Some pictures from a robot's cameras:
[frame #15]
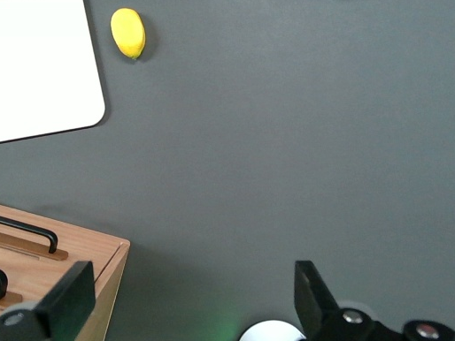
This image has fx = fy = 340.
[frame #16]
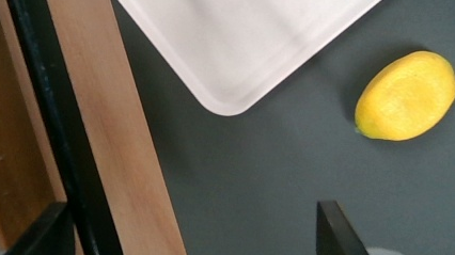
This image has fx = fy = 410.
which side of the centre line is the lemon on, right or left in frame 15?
Left.
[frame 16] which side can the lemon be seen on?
Right.
